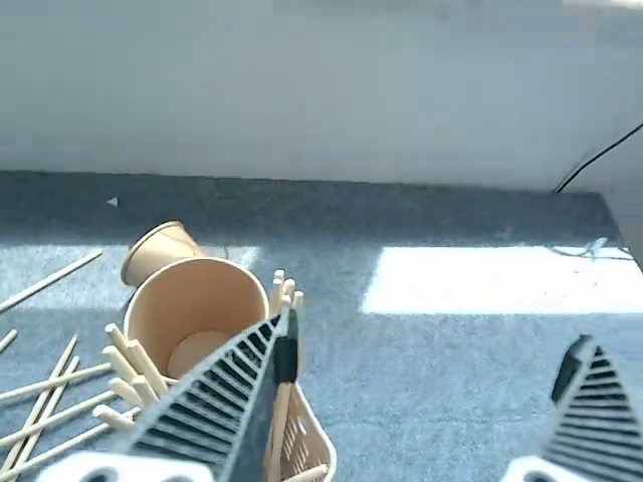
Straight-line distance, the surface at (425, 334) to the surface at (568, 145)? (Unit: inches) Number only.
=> 11.9
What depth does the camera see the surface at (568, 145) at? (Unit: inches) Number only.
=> 21.9
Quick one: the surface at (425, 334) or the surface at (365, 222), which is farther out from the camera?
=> surface at (365, 222)
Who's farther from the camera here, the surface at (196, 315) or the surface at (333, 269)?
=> surface at (333, 269)
